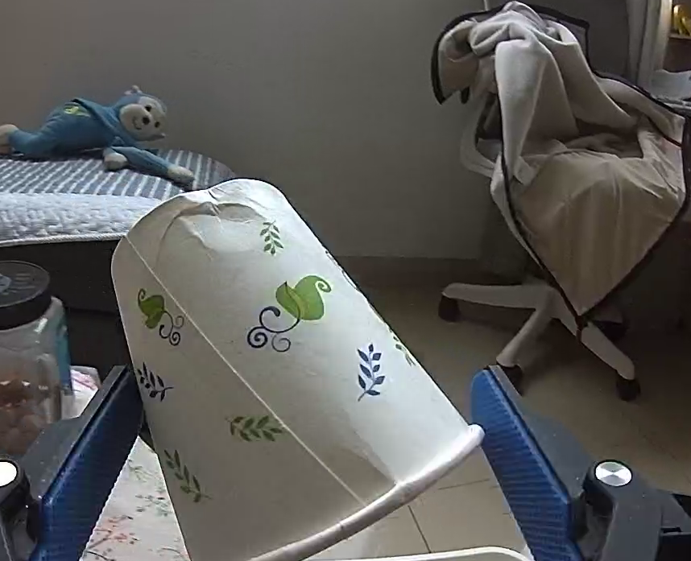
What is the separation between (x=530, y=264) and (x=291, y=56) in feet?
2.954

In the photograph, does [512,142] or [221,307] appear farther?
[512,142]

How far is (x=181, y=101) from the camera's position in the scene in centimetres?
110.6

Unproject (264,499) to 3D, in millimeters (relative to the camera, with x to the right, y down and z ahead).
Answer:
(-13, 38, 80)

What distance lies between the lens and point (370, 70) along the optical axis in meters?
1.194

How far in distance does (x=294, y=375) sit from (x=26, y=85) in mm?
1266

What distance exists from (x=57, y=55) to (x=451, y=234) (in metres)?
1.195

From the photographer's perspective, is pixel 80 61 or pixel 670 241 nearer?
pixel 80 61

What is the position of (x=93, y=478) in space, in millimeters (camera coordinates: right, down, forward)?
(-47, 39, 81)

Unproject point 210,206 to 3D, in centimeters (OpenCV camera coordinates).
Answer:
(-3.0, -1.6, 10.7)

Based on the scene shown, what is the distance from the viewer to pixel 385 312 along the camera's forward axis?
4.269ft

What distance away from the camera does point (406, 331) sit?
4.041 ft

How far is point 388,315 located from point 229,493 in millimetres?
1221

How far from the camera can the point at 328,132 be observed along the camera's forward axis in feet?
4.065

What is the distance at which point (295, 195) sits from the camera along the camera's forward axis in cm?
128.6

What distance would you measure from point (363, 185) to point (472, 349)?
20.43 inches

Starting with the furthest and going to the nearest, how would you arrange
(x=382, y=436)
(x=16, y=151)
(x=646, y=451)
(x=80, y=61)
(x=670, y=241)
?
1. (x=670, y=241)
2. (x=80, y=61)
3. (x=646, y=451)
4. (x=16, y=151)
5. (x=382, y=436)

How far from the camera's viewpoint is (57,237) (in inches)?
22.46

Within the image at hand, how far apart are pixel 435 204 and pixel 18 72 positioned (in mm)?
1189

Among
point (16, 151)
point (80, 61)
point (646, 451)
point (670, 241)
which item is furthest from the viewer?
point (670, 241)

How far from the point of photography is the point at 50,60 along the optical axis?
0.962m

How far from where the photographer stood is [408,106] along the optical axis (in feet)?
4.145

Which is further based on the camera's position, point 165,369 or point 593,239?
point 593,239
